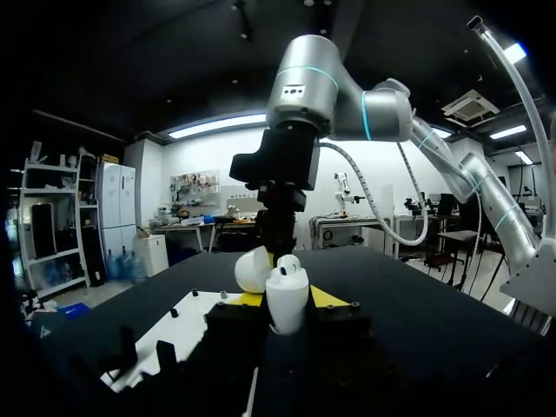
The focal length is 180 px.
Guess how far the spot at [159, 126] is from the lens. about 8.9 feet
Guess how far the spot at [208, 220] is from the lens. about 8.8 feet
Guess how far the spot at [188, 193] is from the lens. about 10.3 feet
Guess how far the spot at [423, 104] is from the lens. about 8.4 feet
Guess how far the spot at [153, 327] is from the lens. about 0.5 feet
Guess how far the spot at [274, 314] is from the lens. about 0.3 feet
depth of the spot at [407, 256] about 9.1 feet
